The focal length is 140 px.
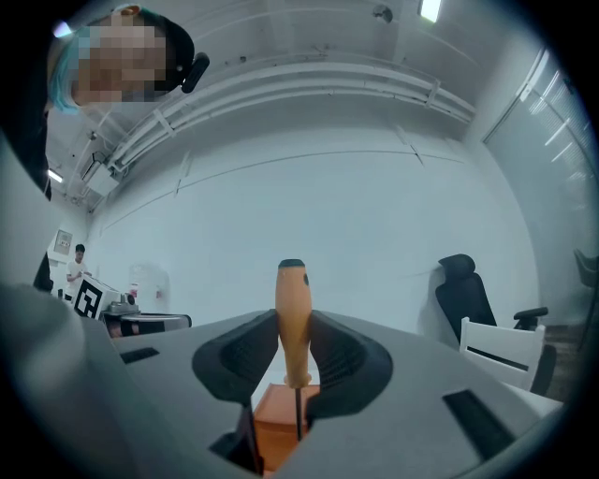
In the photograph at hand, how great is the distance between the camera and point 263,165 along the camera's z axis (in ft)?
3.79

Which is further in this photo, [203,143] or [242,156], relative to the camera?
[203,143]

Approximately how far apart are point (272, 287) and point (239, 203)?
696 mm

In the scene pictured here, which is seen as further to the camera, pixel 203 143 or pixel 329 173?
pixel 203 143

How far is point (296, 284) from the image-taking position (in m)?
0.10

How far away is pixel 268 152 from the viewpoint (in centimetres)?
121.2

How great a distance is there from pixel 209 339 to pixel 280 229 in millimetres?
901

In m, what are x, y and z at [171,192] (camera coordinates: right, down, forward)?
(-1.417, -0.547, 1.221)

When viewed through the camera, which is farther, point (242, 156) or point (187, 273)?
point (242, 156)

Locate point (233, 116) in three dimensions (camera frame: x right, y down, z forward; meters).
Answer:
(-0.971, -1.870, 1.597)

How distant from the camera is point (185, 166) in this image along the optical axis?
132.9cm

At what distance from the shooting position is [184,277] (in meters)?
0.91

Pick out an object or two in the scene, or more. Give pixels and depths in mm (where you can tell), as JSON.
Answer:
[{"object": "container", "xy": [277, 423]}, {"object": "orange handle", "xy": [290, 300], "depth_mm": 97}]

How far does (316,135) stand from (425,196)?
46.15 inches

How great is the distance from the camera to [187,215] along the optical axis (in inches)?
42.68

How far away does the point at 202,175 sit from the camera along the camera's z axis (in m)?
1.22

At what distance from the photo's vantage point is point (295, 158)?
114.0cm

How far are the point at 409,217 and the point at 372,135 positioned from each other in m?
1.01
